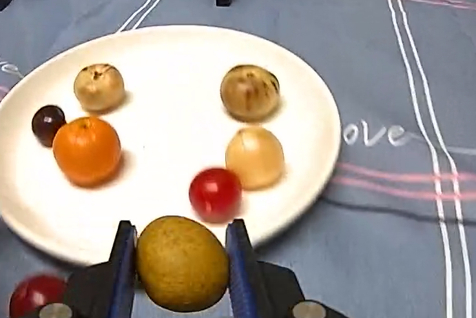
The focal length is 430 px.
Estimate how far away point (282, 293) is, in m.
0.085
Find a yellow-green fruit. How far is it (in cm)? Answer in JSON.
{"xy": [180, 256], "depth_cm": 10.4}
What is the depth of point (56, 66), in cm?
36.4
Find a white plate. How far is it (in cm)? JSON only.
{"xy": [172, 122], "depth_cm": 32.9}
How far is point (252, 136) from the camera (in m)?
0.257
